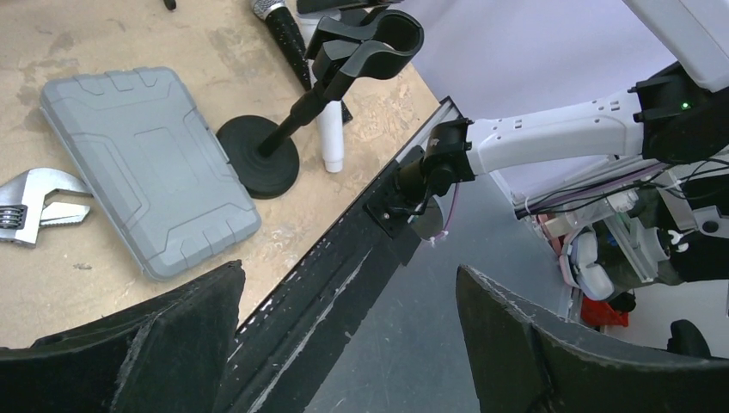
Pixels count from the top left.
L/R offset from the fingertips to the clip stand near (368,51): Right 0.007 metres.
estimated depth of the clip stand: 0.284 metres.
